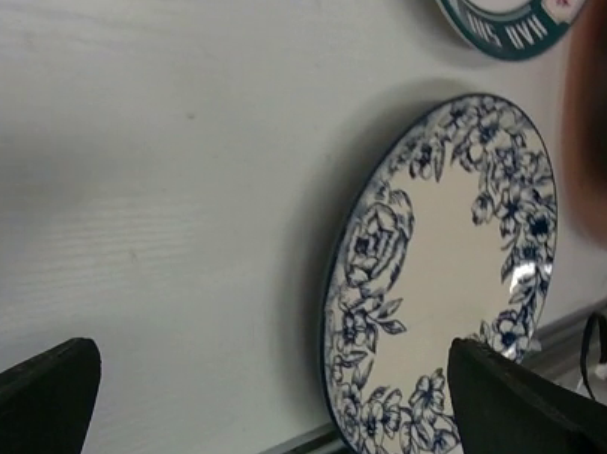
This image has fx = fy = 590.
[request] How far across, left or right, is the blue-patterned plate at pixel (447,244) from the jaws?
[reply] 0.096 m right
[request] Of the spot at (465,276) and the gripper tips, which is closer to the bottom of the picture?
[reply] the gripper tips
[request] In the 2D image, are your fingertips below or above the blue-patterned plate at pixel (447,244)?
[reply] below
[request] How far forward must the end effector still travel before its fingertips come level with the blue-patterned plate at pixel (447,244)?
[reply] 0.153 m
